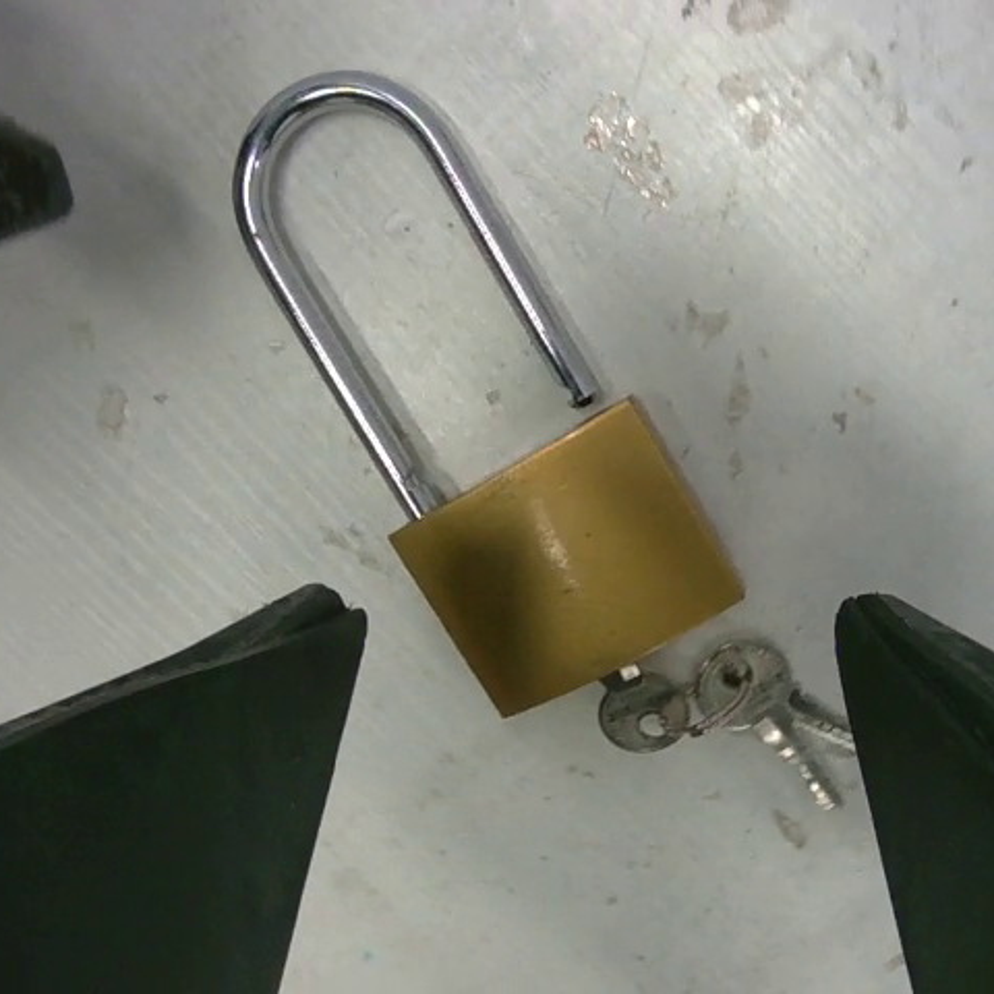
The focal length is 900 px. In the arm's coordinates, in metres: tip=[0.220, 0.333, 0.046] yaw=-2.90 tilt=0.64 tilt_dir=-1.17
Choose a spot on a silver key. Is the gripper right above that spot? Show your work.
Silver key: pixel (748, 692)
Spot straight below the gripper: (607, 563)
Offset right in the picture: about 0.028 m
Offset up in the picture: about -0.033 m
Picture right, in the arm's axes = (cos(yaw), sin(yaw)) = (cos(-2.90), sin(-2.90)) = (-0.971, -0.239)
Picture up, in the arm's axes = (-sin(yaw), cos(yaw)) = (0.239, -0.971)
Move = offset right * picture right + offset up * picture up = 0.028 * (-0.971, -0.239) + (-0.033) * (0.239, -0.971) = (-0.035, 0.025) m
New position = tip + move = (0.220, 0.333) + (-0.035, 0.025) = (0.185, 0.358) m
Length of the move = sqrt((-0.035)^2 + 0.025^2) = 0.043 m
Lined up (within 0.02 m)? 0.043 >= 0.02, so no
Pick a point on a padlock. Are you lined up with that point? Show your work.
Padlock: pixel (570, 568)
Spot straight below the gripper: (607, 563)
Offset right in the picture: about -0.008 m
Offset up in the picture: about -0.001 m
Picture right, in the arm's axes = (cos(yaw), sin(yaw)) = (cos(-2.90), sin(-2.90)) = (-0.971, -0.239)
Picture up, in the arm's axes = (-sin(yaw), cos(yaw)) = (0.239, -0.971)
Move = offset right * picture right + offset up * picture up = -0.008 * (-0.971, -0.239) + (-0.001) * (0.239, -0.971) = (0.008, 0.003) m
New position = tip + move = (0.220, 0.333) + (0.008, 0.003) = (0.228, 0.336) m
Length of the move = sqrt(0.008^2 + 0.003^2) = 0.009 m
Lined up (within 0.02 m)? 0.009 < 0.02, so yes
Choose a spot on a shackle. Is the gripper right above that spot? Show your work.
Shackle: pixel (328, 92)
Spot straight below the gripper: (607, 563)
Offset right in the picture: about -0.056 m
Offset up in the picture: about 0.087 m
Picture right, in the arm's axes = (cos(yaw), sin(yaw)) = (cos(-2.90), sin(-2.90)) = (-0.971, -0.239)
Picture up, in the arm's axes = (-sin(yaw), cos(yaw)) = (0.239, -0.971)
Move = offset right * picture right + offset up * picture up = -0.056 * (-0.971, -0.239) + 0.087 * (0.239, -0.971) = (0.075, -0.071) m
New position = tip + move = (0.220, 0.333) + (0.075, -0.071) = (0.295, 0.262) m
Length of the move = sqrt(0.075^2 + (-0.071)^2) = 0.103 m
Lined up (within 0.02 m)? 0.103 >= 0.02, so no
